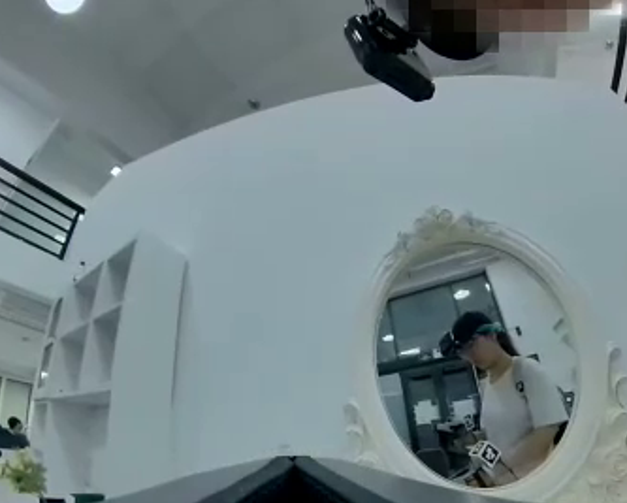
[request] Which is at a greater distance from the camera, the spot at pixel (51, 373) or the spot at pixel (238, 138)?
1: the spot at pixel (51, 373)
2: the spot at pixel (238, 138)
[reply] 2
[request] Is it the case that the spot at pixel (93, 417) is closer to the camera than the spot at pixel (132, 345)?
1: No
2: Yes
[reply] 1
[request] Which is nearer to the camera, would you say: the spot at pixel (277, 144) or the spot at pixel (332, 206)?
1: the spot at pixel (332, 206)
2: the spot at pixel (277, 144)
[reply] 1
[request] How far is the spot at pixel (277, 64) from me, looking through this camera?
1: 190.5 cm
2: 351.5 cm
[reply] 2
